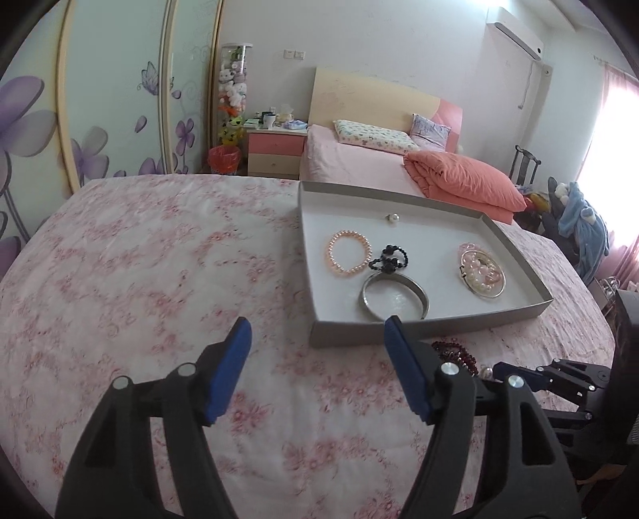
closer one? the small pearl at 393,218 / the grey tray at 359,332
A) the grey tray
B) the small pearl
A
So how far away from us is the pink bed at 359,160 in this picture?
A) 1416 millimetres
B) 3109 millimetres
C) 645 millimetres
A
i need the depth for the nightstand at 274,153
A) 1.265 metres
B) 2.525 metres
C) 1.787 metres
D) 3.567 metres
C
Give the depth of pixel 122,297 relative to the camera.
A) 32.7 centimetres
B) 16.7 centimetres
B
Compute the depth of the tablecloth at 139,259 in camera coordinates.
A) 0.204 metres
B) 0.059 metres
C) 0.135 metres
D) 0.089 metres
A
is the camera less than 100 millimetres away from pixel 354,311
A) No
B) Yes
A
